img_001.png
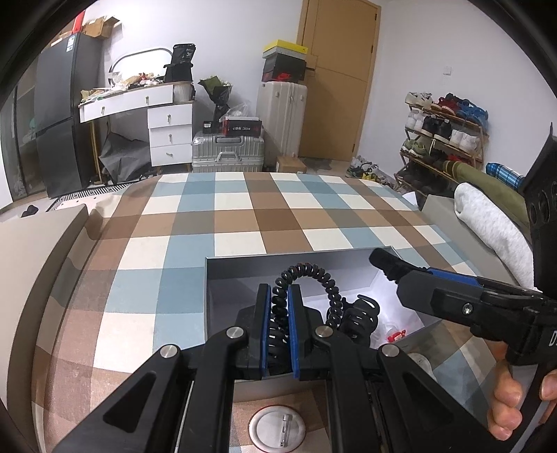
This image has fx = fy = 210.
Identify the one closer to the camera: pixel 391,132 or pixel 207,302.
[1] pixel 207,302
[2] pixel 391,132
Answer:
[1]
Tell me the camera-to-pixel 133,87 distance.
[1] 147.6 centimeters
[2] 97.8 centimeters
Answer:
[2]
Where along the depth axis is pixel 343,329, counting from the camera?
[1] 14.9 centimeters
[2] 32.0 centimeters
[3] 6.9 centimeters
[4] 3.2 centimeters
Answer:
[1]
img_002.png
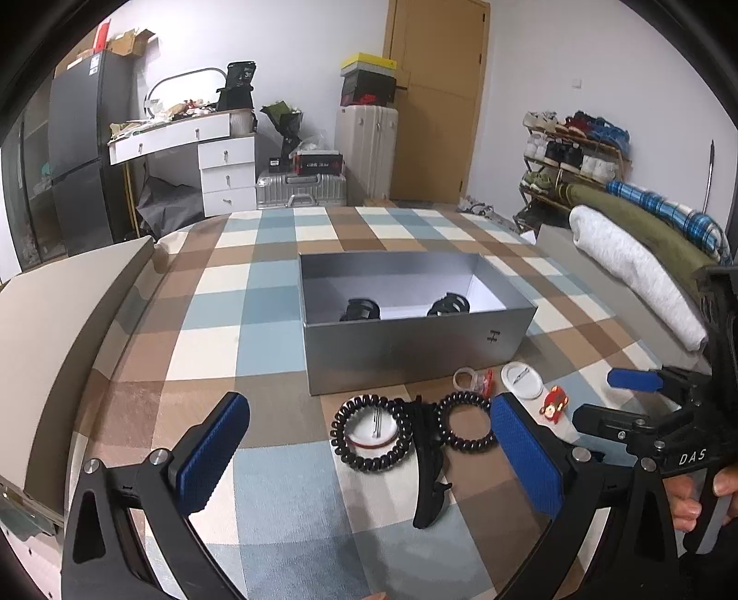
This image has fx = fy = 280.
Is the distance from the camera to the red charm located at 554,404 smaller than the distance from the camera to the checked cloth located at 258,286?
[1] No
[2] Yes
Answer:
[2]
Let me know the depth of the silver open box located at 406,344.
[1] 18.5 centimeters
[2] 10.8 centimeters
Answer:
[1]
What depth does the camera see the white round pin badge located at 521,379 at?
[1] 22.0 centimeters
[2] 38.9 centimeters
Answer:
[1]
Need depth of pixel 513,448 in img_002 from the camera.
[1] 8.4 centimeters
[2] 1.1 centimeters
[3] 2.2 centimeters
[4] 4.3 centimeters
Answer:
[1]
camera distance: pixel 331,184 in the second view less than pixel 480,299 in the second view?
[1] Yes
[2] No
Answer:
[2]
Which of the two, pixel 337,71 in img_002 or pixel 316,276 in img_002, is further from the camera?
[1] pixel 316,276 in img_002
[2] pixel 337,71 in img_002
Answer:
[2]
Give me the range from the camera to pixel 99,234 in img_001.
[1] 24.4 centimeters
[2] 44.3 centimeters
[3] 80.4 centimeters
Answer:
[1]
